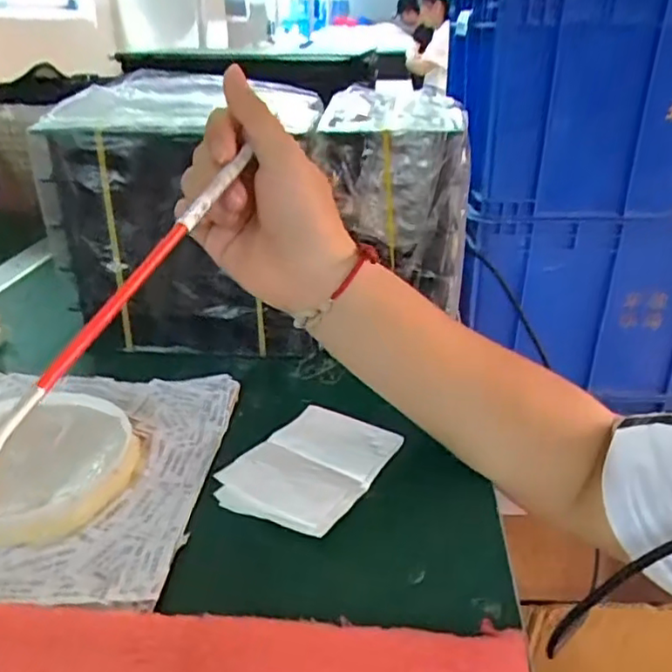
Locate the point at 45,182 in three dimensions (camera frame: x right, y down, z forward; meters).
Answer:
(-0.206, -0.109, 0.445)

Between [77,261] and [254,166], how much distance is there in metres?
0.226

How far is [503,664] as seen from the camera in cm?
24.9

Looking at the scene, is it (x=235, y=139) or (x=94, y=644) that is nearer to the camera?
(x=94, y=644)

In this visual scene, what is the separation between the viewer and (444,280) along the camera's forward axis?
0.460 m

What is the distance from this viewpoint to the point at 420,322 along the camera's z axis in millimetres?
358

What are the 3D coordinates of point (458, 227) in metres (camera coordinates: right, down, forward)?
(0.086, -0.077, 0.443)

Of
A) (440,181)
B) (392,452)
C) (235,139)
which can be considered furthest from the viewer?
(440,181)

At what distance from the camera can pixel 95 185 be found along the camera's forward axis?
44.0 centimetres

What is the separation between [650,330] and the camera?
36.20 inches

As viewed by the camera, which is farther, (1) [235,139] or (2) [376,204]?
(2) [376,204]

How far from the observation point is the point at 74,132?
1.396 feet

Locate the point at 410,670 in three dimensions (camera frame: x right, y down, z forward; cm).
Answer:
(3.0, 13.3, 24.9)

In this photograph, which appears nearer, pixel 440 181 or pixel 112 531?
pixel 112 531

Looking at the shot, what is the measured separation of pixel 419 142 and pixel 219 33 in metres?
2.463

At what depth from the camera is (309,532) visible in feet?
1.055

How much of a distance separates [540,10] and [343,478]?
1.904 ft

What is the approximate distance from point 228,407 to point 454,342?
158 millimetres

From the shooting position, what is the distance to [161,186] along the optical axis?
0.442 metres

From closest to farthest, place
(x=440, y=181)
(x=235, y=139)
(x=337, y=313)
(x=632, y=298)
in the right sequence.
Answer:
1. (x=235, y=139)
2. (x=337, y=313)
3. (x=440, y=181)
4. (x=632, y=298)

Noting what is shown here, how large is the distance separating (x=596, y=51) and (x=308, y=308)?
2.216ft

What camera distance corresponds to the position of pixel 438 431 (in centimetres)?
36.7

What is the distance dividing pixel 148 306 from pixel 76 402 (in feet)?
0.336
